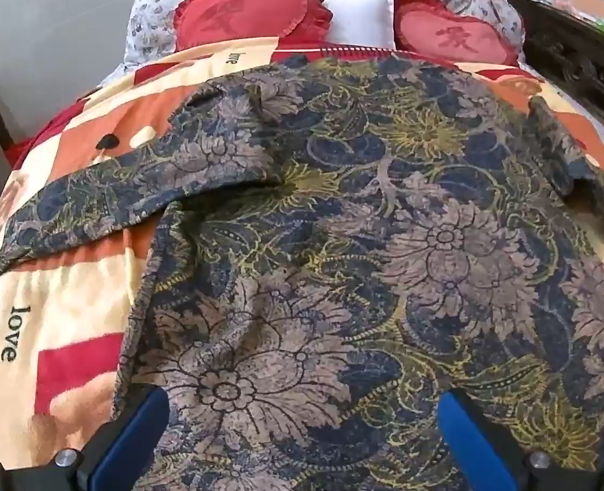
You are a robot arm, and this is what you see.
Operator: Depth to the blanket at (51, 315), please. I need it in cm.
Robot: 20.5
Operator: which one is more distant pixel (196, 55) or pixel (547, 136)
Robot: pixel (196, 55)
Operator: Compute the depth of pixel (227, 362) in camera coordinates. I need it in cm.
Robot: 18.5
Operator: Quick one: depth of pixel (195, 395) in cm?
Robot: 16.7
